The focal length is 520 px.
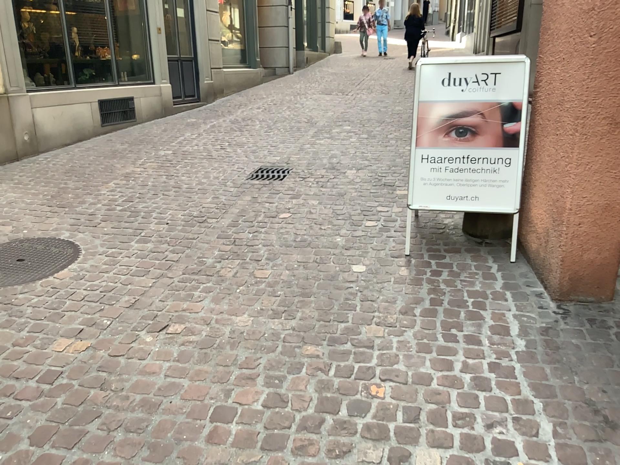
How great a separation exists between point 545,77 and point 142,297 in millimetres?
2455

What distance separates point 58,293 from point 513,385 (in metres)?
2.41

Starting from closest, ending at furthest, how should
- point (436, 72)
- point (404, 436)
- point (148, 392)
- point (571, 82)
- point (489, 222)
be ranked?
point (404, 436)
point (148, 392)
point (571, 82)
point (436, 72)
point (489, 222)

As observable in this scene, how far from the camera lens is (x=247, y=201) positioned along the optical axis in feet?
14.0

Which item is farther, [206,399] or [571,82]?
[571,82]

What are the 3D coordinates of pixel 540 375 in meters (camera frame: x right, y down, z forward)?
(0.95, 0.57, 2.08)

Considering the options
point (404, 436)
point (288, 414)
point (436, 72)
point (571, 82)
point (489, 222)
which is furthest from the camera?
point (489, 222)

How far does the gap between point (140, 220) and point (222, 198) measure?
72cm

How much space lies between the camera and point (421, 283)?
2.82 m

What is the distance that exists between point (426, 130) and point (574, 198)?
956 mm

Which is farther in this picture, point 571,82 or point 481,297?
point 481,297

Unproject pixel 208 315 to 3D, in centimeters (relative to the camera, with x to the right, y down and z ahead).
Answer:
(-50, 42, 266)

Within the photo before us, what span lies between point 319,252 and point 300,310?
2.29ft

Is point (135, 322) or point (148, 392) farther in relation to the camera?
point (135, 322)

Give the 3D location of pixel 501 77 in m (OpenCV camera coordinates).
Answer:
(1.11, -0.88, 2.93)

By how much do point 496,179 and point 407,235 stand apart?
0.71 m

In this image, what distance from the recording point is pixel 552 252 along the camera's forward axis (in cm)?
261

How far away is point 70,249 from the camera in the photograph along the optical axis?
3463 millimetres

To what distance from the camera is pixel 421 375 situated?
6.95 ft

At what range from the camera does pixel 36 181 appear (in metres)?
4.80

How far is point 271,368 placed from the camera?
7.29ft

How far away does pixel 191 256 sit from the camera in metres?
3.32

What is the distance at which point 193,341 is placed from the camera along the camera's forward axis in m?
2.45
